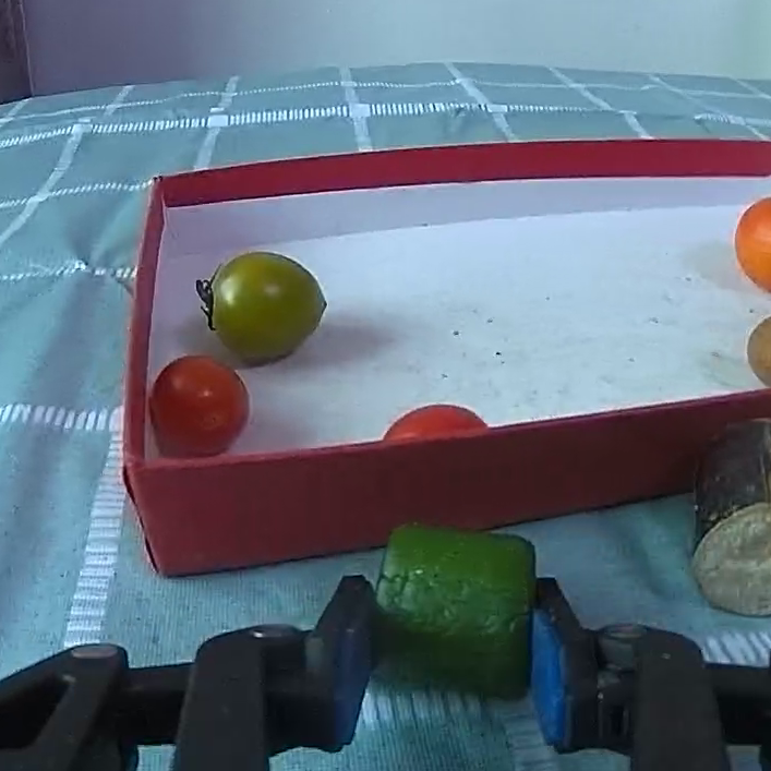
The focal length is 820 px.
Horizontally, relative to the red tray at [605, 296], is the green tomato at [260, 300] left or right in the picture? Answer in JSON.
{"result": "left"}

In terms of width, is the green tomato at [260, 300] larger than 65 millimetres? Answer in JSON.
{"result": false}

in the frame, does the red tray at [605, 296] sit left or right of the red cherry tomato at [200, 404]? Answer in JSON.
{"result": "right"}

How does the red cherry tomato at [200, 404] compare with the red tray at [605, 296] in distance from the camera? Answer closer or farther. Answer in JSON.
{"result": "closer"}

